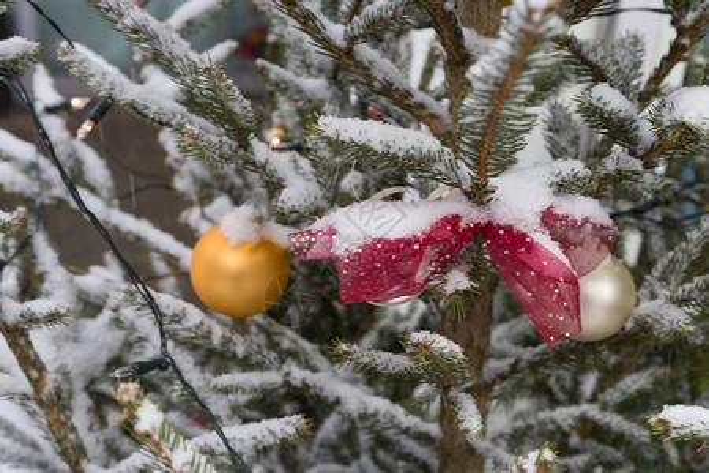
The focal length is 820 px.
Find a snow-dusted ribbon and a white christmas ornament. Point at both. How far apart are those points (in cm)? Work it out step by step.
Snow-dusted ribbon: at (443, 230), depth ≈ 42.8 cm
White christmas ornament: at (605, 300), depth ≈ 51.3 cm
Gap in the image plane ≈ 11.9 cm
Depth gap = 51.3 − 42.8 = 8.5 cm
Straight-line distance = √(gap in the image plane² + depth gap²) = √(11.9² + 8.5²) = 14.6 cm
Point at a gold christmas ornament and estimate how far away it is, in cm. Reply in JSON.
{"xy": [238, 271], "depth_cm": 55.2}
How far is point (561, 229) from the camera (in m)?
0.447
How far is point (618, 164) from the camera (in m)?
0.449
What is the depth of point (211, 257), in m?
0.557
